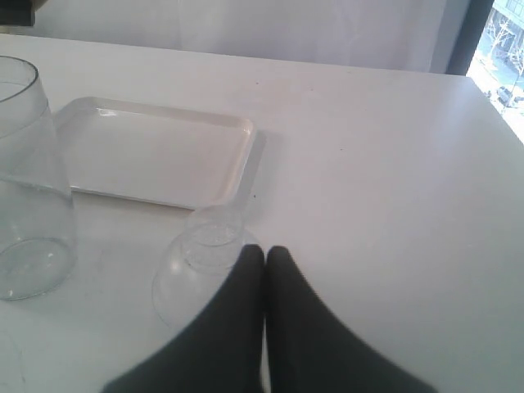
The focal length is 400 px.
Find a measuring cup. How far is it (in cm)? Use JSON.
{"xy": [24, 187], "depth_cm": 26.1}
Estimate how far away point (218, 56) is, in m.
0.720
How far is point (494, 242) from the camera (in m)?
0.374
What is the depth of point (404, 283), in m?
0.330
